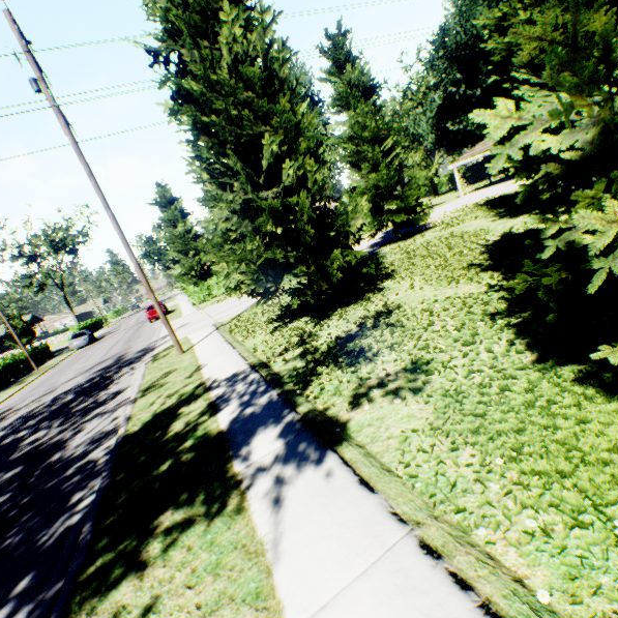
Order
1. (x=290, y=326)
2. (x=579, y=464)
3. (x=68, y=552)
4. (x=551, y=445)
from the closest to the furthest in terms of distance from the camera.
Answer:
(x=579, y=464) < (x=551, y=445) < (x=68, y=552) < (x=290, y=326)

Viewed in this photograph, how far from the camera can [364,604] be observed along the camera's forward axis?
2367 millimetres

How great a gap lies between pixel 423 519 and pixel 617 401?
231 centimetres

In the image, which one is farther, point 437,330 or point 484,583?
point 437,330

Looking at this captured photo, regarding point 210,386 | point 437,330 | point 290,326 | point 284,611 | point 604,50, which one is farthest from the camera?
point 290,326

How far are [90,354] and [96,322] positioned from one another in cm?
4149

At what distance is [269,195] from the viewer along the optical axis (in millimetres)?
9599

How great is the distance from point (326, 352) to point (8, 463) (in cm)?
879

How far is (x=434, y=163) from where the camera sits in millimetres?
35501

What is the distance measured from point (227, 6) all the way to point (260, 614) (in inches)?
416

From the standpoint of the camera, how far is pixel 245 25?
862 centimetres

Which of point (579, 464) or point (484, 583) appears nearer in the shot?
point (484, 583)

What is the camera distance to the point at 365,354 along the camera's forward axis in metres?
6.70

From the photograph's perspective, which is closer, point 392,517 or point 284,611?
point 284,611

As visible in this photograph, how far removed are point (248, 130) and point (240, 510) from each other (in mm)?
8534

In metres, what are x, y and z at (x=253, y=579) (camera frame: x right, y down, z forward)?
(-0.48, 2.36, 2.89)

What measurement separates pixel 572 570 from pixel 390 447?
1929 millimetres

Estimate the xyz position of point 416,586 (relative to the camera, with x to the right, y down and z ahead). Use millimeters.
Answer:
(778, 1996, 2342)

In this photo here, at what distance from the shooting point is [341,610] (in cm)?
239

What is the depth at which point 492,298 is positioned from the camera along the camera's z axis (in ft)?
22.7

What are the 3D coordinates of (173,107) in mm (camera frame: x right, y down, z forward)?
(-3625, -5421, 9053)

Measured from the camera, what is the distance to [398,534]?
2760 mm

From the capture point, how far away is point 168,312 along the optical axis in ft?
110
